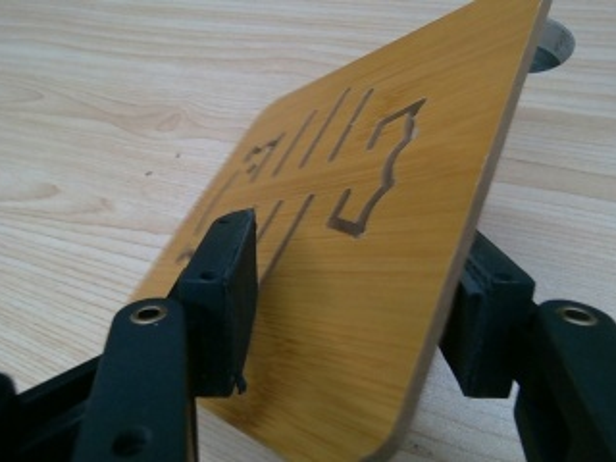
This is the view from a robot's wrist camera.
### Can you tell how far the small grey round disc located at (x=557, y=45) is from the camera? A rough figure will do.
Maybe 23 centimetres.

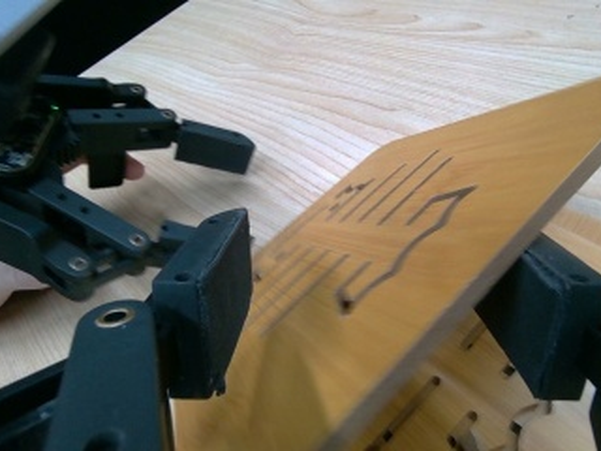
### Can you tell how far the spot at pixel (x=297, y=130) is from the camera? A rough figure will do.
Maybe 26 centimetres.

